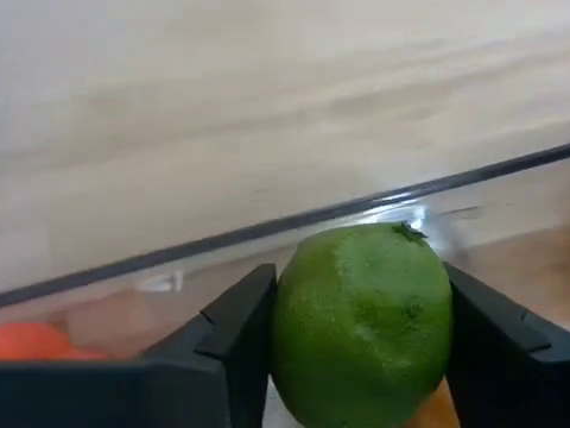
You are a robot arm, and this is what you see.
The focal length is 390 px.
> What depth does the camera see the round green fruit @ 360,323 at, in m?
0.077
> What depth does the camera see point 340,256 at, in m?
0.084
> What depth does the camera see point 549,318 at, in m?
0.165
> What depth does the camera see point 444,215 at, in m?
0.159
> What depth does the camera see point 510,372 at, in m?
0.060
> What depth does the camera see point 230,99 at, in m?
0.150
